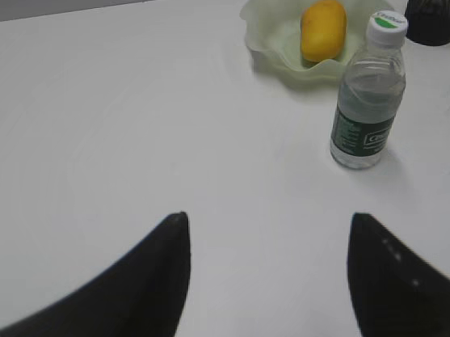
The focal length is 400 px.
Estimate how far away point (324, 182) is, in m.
0.423
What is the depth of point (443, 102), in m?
0.501
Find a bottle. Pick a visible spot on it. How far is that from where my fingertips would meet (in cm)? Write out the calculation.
Where the fingertips would meet: at (265, 239), depth ≈ 12.0 cm
Bottle: at (372, 86), depth ≈ 35.0 cm
Forward = object depth - fingertip depth = 35.0 - 12.0 = 23.0 cm
Right of the fingertips ≈ 9.8 cm
Down from the fingertips ≈ -7.4 cm
Straight-line distance = √(forward² + right² + down²) = √(23.0² + 9.8² + (-7.4)²) = 26.1 cm
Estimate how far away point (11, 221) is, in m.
0.398
